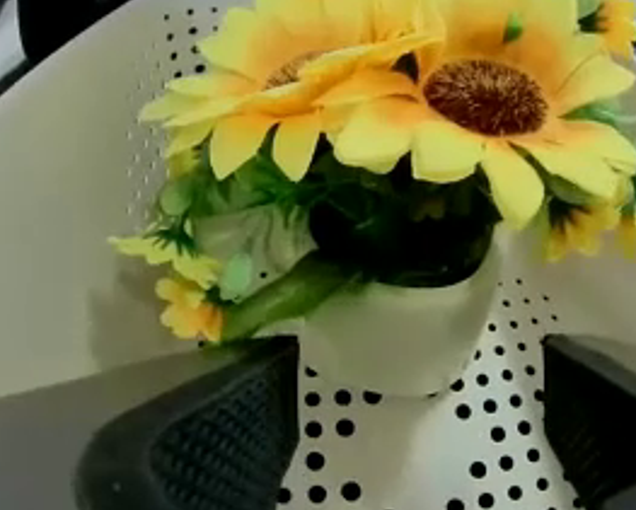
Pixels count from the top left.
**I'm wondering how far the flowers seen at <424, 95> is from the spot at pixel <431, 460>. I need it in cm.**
The distance is about 16.1 centimetres.

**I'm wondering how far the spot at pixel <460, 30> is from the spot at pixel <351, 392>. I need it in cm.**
The distance is about 16.4 centimetres.

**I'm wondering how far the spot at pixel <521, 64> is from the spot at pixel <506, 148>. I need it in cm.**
The distance is about 4.3 centimetres.

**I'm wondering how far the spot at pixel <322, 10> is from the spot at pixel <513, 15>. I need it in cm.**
The distance is about 6.5 centimetres.

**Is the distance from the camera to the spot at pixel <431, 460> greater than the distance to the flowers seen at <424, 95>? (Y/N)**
Y

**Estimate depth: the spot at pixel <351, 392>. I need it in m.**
About 0.180 metres from the camera.

